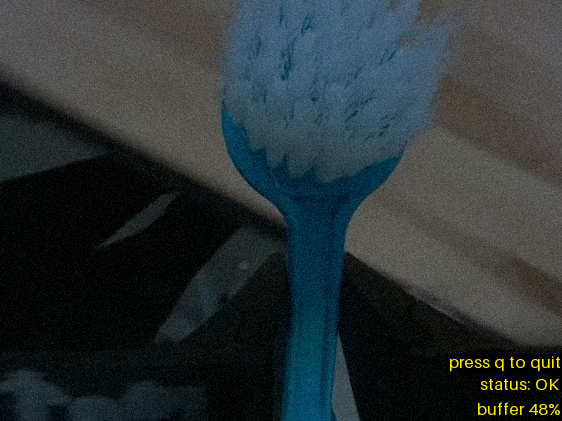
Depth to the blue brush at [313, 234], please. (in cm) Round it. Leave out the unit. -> 8
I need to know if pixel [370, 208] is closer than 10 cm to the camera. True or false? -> false
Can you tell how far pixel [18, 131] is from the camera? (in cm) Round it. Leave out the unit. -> 26
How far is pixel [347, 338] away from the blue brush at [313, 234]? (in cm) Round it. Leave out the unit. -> 3
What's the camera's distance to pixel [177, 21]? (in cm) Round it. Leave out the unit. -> 19
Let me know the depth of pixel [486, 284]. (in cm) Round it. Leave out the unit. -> 22
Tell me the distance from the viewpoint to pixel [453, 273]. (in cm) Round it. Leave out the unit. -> 23
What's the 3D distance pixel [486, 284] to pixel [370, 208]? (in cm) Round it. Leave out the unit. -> 8
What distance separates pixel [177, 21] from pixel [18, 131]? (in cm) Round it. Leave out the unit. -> 15
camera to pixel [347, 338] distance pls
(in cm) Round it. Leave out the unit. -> 9
